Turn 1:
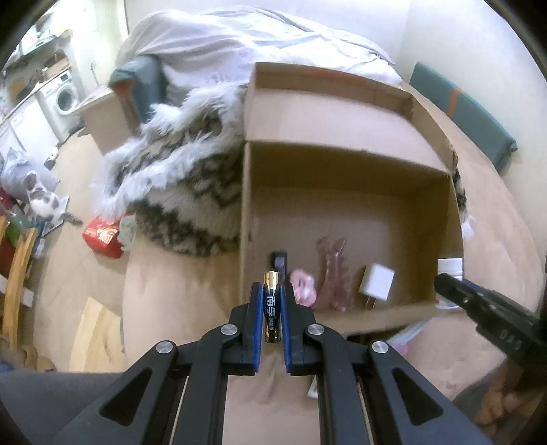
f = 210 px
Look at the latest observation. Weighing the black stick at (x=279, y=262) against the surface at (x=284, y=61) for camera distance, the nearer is the black stick at (x=279, y=262).
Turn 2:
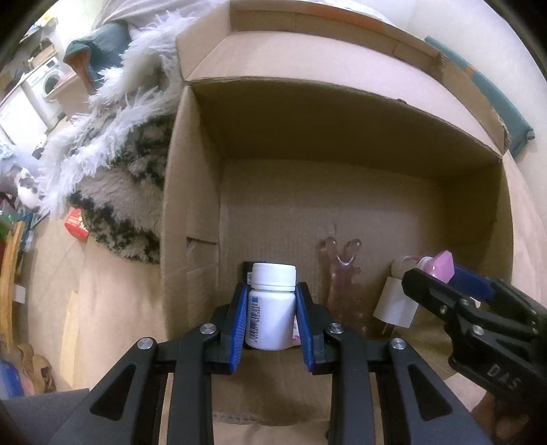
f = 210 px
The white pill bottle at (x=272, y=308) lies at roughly 103 mm from the camera.
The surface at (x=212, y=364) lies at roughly 61 mm from the camera.
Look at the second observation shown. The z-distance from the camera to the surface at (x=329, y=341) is 70 mm.
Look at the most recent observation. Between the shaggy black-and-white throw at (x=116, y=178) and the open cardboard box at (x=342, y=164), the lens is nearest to the shaggy black-and-white throw.
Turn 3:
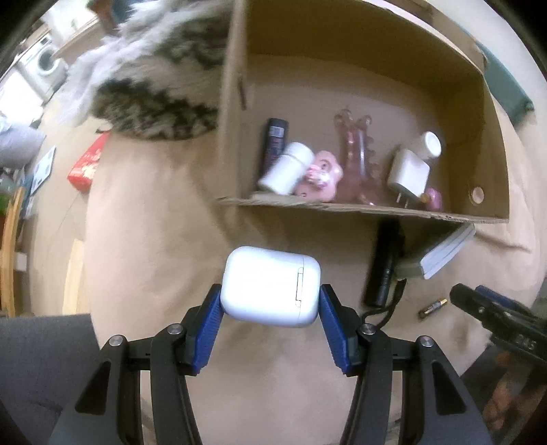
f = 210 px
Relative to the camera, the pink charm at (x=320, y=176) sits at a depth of 173 mm.
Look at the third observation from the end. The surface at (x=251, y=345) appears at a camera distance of 69 mm.
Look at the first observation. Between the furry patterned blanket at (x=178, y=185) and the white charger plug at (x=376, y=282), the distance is 289 mm.
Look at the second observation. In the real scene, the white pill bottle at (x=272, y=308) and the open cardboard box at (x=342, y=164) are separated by 154 mm, point to point.
